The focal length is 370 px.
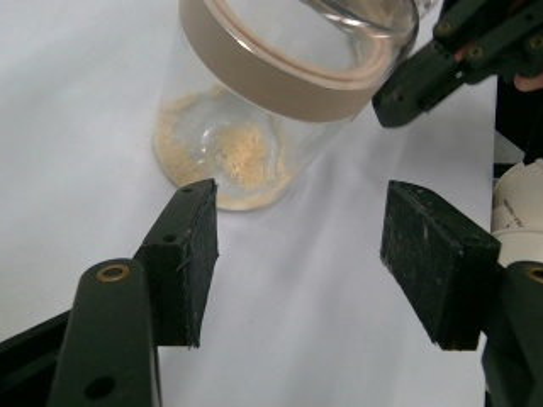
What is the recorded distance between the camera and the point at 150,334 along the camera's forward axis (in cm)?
5.5

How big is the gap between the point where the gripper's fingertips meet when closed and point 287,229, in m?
0.085

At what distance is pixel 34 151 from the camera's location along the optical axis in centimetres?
16.0

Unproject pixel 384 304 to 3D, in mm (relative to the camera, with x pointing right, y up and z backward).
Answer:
(61, -54, -199)

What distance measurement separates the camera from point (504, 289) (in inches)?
2.69

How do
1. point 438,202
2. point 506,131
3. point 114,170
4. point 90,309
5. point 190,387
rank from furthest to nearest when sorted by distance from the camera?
1. point 506,131
2. point 114,170
3. point 190,387
4. point 438,202
5. point 90,309

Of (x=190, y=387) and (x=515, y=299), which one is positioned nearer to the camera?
(x=515, y=299)

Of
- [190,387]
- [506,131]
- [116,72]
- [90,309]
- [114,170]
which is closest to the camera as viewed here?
[90,309]

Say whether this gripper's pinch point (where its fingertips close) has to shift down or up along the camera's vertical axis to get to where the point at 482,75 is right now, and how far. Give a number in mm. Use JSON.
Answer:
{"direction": "up", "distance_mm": 60}

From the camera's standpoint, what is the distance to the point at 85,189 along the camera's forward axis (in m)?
0.162

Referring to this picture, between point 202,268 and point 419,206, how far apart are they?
2.12 inches

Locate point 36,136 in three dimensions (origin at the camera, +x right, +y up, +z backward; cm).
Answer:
(-10.6, 3.0, -16.4)

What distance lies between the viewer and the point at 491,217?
281 mm

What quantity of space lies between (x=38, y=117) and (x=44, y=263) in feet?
0.233

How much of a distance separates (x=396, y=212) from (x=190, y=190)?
5.6 centimetres

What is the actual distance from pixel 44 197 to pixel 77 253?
0.094 feet

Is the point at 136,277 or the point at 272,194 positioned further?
the point at 272,194

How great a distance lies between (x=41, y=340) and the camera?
0.064 m

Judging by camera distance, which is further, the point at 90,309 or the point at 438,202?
the point at 438,202

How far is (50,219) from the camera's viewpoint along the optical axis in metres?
0.151

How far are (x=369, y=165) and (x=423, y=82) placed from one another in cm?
8.0

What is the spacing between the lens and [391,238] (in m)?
0.102

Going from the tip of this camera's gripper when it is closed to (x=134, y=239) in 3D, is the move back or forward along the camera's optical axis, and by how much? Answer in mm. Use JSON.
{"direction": "forward", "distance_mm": 49}

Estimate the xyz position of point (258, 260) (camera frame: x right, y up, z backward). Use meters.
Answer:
(-0.006, -0.028, -0.181)

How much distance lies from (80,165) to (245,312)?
0.101 m

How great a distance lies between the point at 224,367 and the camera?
0.153m

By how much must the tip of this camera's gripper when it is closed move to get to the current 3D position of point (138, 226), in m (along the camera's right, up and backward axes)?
(-0.068, -0.008, -0.052)
